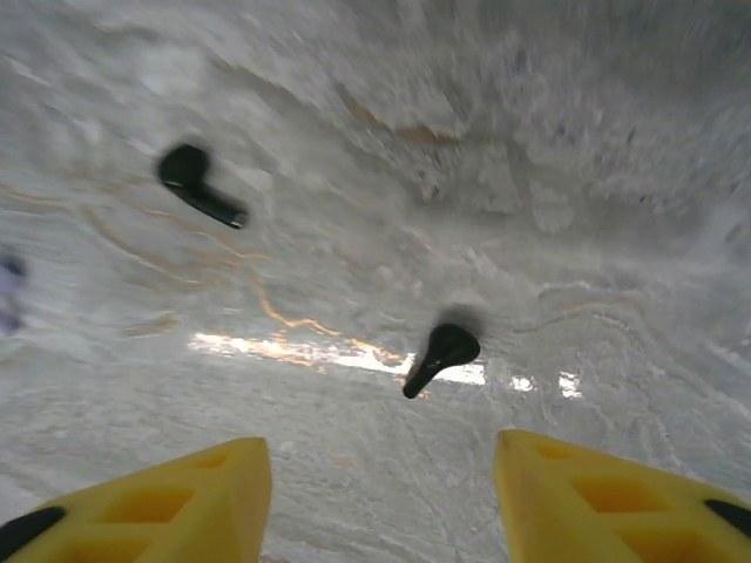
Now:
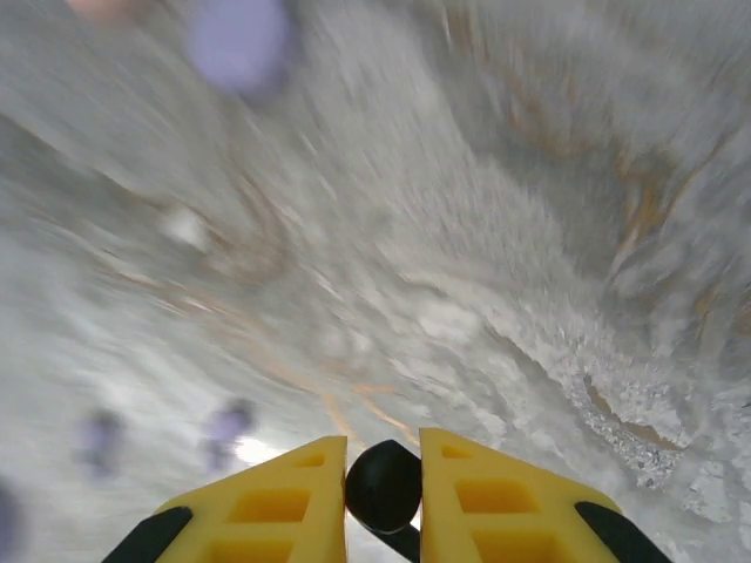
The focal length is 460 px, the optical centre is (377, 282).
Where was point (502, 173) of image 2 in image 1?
out of view
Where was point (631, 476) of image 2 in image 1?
[415, 192]
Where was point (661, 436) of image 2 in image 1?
[435, 133]
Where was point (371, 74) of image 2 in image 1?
out of view
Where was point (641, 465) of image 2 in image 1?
[422, 174]
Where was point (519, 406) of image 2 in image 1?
[279, 149]
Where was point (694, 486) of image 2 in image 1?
[480, 179]
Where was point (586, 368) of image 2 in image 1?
[336, 76]
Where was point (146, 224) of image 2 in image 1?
out of view
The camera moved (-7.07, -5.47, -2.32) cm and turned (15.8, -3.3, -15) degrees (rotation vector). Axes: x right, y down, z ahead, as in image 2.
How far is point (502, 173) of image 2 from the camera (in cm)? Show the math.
In image 1: out of view, so can't triangulate
Depth ≈ 18.0 cm
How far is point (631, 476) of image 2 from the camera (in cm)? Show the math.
In image 1: (415, 192)
Lens distortion: small
With the camera's turn undone = (415, 192) rotated by (-15.8, 3.3, 15) degrees = (446, 335)
Disparity in x = 446 - 631 = -185 px
Pixels from centre = 446 - 377 = 69 px
Depth = (focal length · move right - pixels from centre · move ahead) / disparity = (460 · (-7.07) - 69 · (-2.32)) / (-185) = (-3252.2 - (-160.08)) / (-185) = -3092.12 / (-185) = 16.7 cm
